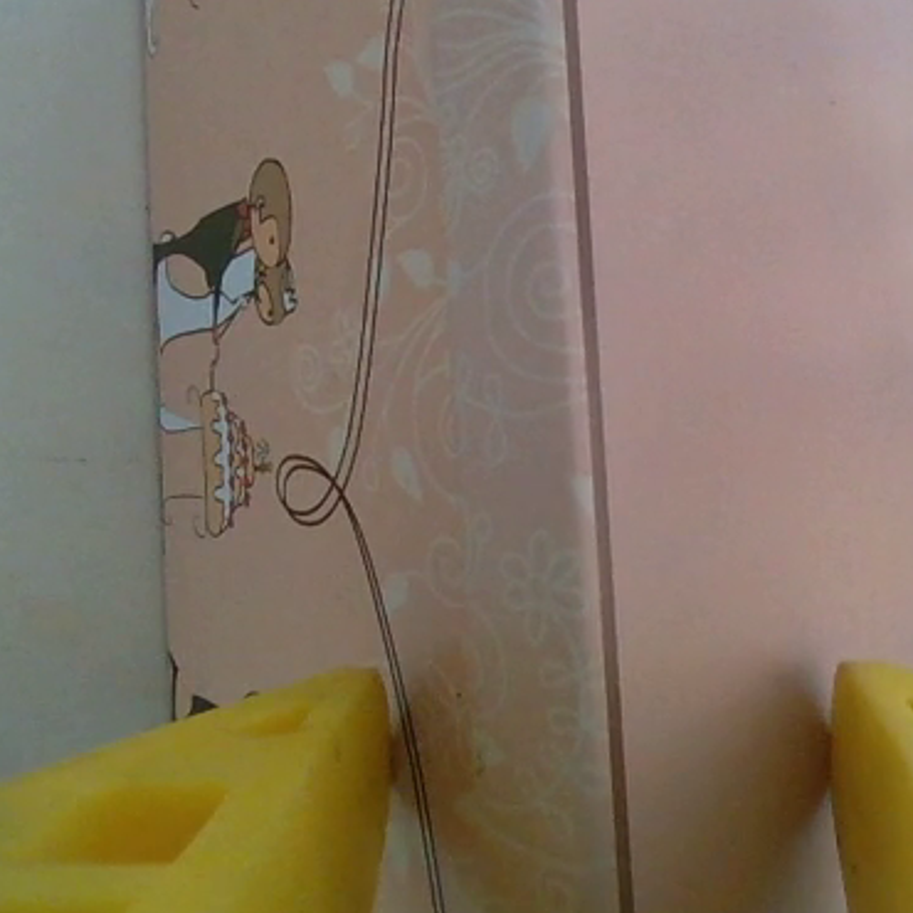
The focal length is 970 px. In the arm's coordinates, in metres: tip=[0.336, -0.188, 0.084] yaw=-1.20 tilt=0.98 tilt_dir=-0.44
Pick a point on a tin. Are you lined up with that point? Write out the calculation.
Tin: pixel (763, 260)
Where the gripper would land if lowered straight down: (607, 717)
Error right in the picture ≈ 0.009 m
Error up in the picture ≈ 0.045 m
Picture right, in the arm's axes = (cos(yaw), sin(yaw)) = (cos(-1.20), sin(-1.20)) = (0.362, -0.932)
Picture up, in the arm's axes = (-sin(yaw), cos(yaw)) = (0.932, 0.362)
Move = error right · picture right + error up · picture up = 0.009 · (0.362, -0.932) + 0.045 · (0.932, 0.362) = (0.045, 0.008) m
Goal = tip + move = (0.336, -0.188) + (0.045, 0.008) = (0.381, -0.180) m
Distance to move = √(0.045² + 0.008²) = 0.046 m
Lined up (within 0.02 m)? 0.046 ≥ 0.02, so no
